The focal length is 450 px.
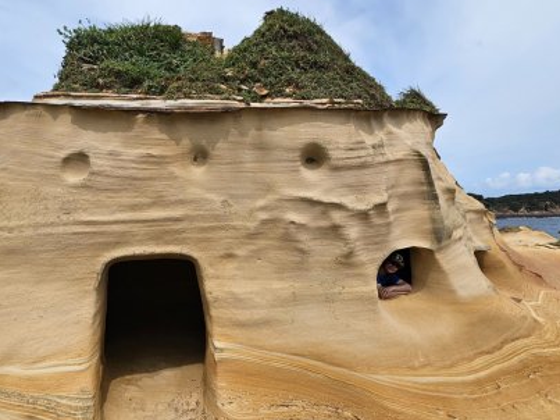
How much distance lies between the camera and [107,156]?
5098 mm

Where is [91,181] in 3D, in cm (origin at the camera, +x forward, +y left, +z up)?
(502, 219, 33)

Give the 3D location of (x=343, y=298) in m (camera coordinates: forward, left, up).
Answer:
(5.76, -0.80, -1.12)

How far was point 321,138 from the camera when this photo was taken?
5878mm

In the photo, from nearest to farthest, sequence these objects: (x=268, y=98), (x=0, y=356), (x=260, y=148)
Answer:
(x=0, y=356) → (x=260, y=148) → (x=268, y=98)

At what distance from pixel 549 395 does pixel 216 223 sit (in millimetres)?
5071

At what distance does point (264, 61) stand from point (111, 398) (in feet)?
21.0

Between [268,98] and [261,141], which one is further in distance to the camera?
[268,98]

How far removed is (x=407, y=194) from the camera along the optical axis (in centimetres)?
670

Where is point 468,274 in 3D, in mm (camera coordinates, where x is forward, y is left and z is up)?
(7116, -2854, -990)

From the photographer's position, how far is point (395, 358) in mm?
5873

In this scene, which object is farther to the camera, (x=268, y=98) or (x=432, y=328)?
(x=268, y=98)

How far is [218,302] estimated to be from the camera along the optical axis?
5.31m

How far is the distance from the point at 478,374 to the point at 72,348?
5.16 meters

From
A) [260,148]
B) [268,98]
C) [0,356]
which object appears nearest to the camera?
[0,356]

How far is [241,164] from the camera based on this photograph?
555cm

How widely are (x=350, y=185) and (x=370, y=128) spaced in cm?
93

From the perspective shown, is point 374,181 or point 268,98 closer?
point 374,181

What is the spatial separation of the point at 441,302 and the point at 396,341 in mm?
1230

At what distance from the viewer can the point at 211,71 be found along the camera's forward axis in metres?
8.02

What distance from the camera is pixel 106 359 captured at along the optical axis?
6189 mm

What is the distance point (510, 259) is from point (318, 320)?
5.76 metres

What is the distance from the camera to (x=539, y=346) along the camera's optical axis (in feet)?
22.3
